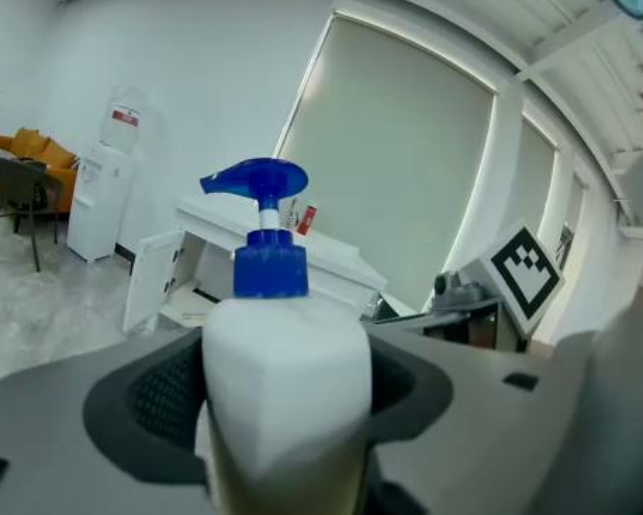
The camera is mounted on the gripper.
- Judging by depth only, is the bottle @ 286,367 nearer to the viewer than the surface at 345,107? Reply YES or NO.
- YES
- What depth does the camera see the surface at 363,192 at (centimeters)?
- about 154.3 cm
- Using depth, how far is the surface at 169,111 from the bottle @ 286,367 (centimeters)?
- about 181.5 cm
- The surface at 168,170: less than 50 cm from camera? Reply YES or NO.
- NO
